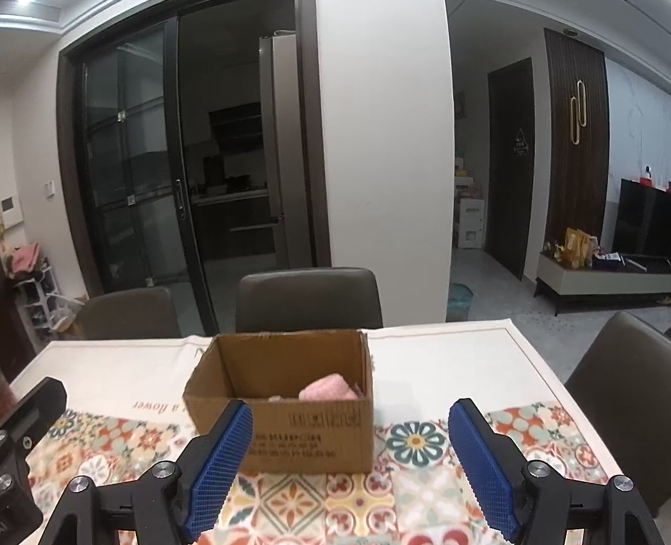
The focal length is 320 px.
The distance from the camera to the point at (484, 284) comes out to 8.7 ft.
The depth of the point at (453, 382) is 1.8 ft.
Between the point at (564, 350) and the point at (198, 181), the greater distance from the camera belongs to the point at (198, 181).
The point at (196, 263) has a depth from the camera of 5.4 ft.
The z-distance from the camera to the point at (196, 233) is 5.4 ft.
